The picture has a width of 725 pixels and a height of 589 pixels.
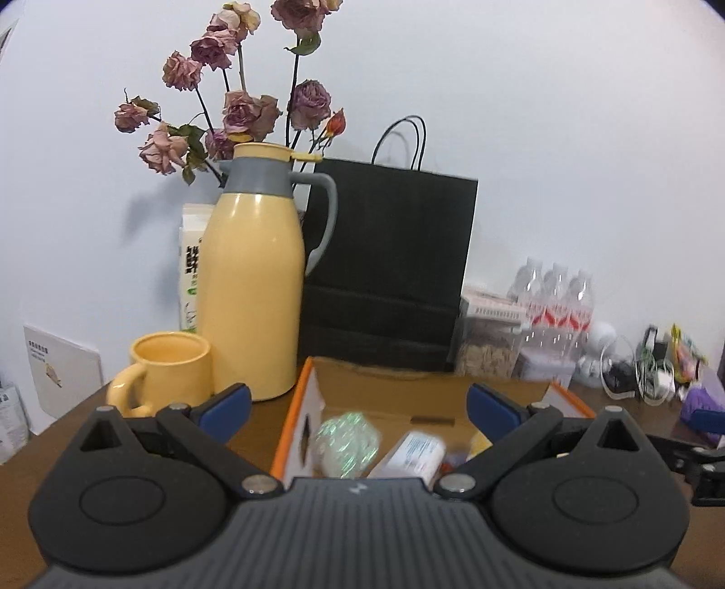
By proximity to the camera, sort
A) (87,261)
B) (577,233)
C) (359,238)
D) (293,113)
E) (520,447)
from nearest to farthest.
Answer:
(520,447) → (293,113) → (359,238) → (577,233) → (87,261)

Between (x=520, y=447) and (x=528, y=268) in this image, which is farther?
(x=528, y=268)

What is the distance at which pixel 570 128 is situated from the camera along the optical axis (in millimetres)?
537

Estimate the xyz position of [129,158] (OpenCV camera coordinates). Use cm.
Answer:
(-53.2, -33.1, 59.5)

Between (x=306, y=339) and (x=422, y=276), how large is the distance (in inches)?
8.23

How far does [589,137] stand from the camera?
1.759ft

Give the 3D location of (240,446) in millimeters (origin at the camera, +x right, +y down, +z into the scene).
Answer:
(-124, 150, 315)

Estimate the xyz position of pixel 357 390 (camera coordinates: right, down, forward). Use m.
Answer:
(-0.003, 0.106, 0.399)

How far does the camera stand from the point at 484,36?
19.73 inches

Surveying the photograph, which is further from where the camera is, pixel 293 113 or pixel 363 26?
pixel 363 26

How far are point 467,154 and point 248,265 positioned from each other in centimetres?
45.2

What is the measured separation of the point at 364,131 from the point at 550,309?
0.48 meters

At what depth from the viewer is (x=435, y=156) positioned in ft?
1.88

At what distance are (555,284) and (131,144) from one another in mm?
976

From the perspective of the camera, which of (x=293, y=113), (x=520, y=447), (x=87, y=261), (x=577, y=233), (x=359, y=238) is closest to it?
(x=520, y=447)

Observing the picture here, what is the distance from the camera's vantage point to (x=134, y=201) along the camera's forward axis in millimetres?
616

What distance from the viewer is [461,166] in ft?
1.89

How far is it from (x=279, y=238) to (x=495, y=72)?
548mm

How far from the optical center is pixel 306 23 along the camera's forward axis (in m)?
0.28

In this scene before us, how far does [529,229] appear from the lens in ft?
1.95

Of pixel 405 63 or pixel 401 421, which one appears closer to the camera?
pixel 401 421

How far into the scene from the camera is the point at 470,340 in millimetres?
517

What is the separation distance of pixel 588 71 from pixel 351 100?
554mm
